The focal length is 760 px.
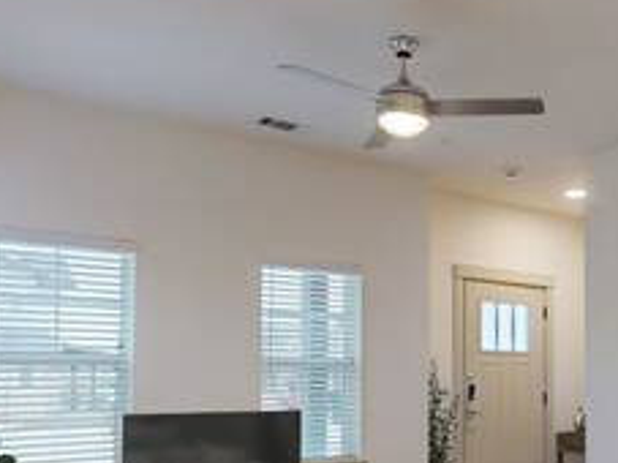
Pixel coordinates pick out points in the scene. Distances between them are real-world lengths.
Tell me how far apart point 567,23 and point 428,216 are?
2895 millimetres

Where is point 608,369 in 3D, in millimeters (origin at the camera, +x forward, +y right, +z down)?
(4874, 2049, 926)

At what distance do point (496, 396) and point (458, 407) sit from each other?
44 centimetres

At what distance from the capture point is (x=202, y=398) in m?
5.21

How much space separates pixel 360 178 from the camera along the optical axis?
5961mm

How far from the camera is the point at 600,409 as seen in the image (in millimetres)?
4863

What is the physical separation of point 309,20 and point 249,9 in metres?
0.26

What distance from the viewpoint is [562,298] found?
22.9ft

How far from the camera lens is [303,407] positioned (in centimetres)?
557

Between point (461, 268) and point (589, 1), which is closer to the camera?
point (589, 1)

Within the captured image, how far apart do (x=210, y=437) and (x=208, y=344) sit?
0.68 m

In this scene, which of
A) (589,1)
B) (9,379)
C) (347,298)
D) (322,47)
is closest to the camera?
(589,1)

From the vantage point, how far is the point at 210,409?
5.19 meters

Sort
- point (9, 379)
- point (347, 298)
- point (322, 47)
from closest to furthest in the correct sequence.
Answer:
point (322, 47) < point (9, 379) < point (347, 298)

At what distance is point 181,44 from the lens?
4.21 meters

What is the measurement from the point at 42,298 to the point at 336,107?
6.65 ft

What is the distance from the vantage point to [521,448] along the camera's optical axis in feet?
21.3

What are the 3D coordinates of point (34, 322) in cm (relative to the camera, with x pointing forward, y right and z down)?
(496, -149, 57)

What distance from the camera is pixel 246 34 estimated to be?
4007 mm

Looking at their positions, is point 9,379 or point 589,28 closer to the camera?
point 589,28

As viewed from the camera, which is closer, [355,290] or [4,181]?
[4,181]

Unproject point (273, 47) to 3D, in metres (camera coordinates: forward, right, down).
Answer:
(4.11, -0.11, -0.87)

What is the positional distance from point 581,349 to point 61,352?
14.8ft
